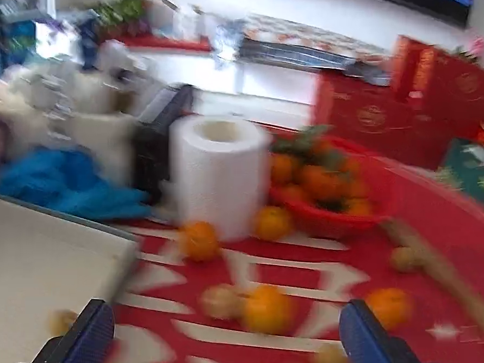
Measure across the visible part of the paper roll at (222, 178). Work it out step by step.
True span ~ 8.7 cm
Edges: (171, 175), (267, 182)
Span in the image = sqrt((267 - 171)**2 + (182 - 175)**2) = 96 px
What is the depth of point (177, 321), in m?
0.249
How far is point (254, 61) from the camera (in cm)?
144.2
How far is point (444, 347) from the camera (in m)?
0.237
